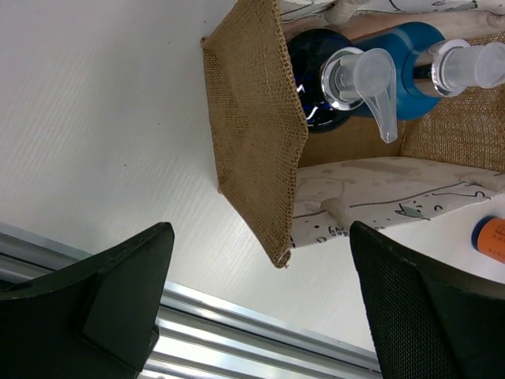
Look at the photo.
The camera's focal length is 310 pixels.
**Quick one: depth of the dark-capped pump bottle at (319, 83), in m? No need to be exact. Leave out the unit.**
0.14

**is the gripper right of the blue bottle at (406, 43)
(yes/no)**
No

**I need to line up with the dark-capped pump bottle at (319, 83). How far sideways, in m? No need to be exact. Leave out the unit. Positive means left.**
-0.03

